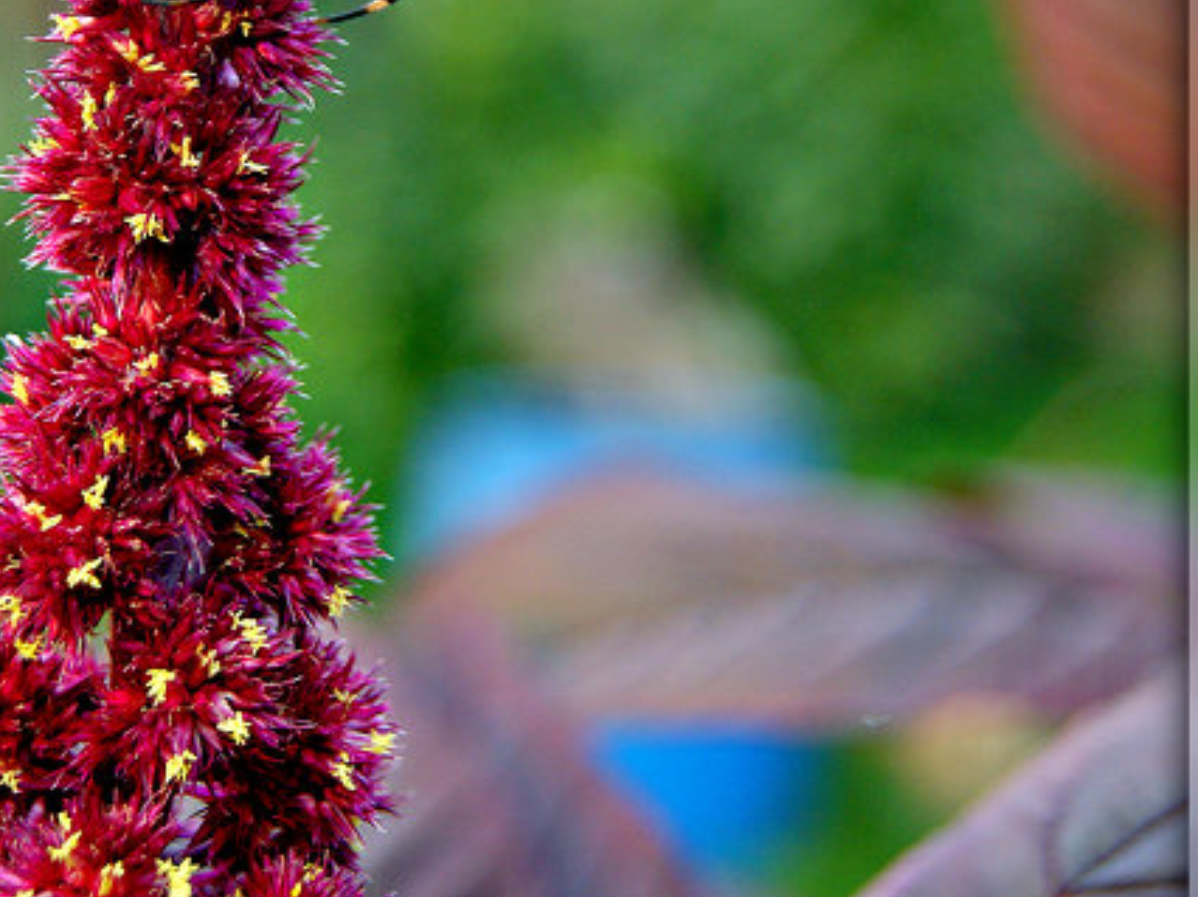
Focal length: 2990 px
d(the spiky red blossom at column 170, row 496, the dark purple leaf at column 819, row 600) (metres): 0.101
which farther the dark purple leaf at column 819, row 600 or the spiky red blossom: dark purple leaf
